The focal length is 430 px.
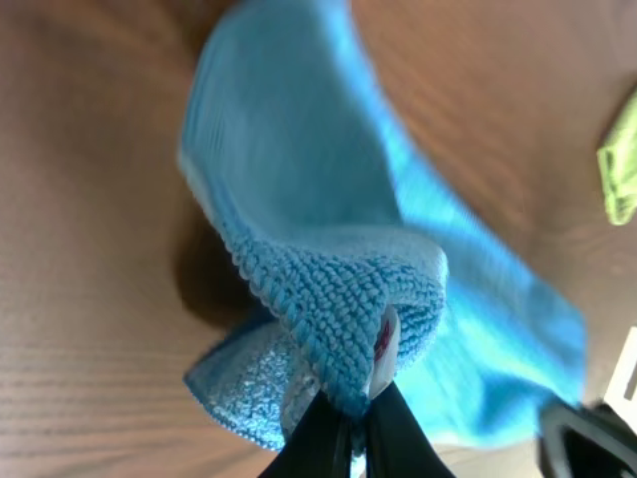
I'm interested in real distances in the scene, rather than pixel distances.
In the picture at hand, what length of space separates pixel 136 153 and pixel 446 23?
21.4 centimetres

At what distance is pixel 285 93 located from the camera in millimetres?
223

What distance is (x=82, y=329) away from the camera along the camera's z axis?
0.651 feet

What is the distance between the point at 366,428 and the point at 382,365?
0.013 m

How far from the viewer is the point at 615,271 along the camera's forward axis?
63.7 centimetres

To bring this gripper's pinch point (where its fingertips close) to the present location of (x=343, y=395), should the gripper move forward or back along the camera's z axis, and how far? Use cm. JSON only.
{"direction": "back", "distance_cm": 1.9}

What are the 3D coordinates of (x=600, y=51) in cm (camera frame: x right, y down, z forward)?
(29.2, -19.5, 41.9)

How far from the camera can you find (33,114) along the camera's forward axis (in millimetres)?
167

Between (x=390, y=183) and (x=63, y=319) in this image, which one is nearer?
(x=63, y=319)

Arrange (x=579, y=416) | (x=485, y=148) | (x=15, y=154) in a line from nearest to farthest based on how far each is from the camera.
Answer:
(x=15, y=154), (x=579, y=416), (x=485, y=148)

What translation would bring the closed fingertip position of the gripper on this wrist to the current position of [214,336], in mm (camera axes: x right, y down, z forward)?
(-63, 19, 145)

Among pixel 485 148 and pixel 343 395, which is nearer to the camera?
pixel 343 395

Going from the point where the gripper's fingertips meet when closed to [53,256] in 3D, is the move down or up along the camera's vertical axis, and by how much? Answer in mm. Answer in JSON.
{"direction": "up", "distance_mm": 27}

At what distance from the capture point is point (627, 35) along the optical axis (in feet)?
1.473

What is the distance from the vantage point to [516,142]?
37.0 cm

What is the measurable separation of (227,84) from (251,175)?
44mm

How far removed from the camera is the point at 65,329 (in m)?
0.194

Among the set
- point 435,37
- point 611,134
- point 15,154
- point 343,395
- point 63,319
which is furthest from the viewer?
point 611,134

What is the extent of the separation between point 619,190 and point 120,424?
0.581 metres

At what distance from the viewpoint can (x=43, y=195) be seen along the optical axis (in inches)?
6.92

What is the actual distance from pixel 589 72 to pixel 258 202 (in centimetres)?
39.7

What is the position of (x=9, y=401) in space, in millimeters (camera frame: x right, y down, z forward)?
(-128, 68, 189)

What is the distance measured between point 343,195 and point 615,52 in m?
0.402

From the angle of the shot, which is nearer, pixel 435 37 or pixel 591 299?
pixel 435 37

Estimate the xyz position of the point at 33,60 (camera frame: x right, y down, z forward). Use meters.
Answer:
(-0.102, -0.064, 0.163)

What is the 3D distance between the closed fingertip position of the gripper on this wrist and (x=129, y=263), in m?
0.144

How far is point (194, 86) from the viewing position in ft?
0.648
